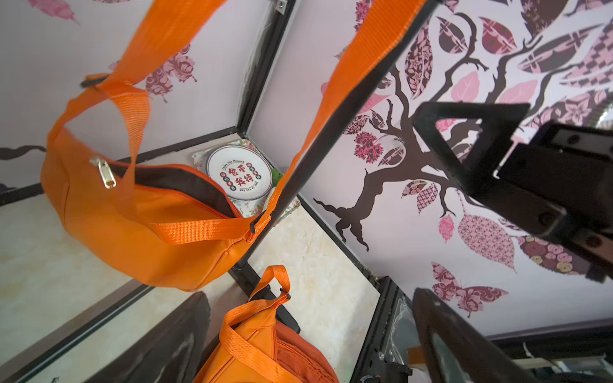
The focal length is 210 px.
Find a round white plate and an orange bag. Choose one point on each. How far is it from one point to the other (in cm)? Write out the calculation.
Round white plate: at (237, 168), depth ≈ 67.5 cm
Orange bag: at (262, 353), depth ≈ 36.6 cm
Offset in the image plane ≈ 35.0 cm
Depth offset = 67.5 - 36.6 = 30.9 cm
Straight-line distance = sqrt(offset in the image plane^2 + depth offset^2) = sqrt(35.0^2 + 30.9^2) = 46.7 cm
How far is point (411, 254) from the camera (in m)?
0.669
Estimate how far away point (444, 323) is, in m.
0.074
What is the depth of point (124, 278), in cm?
40.2
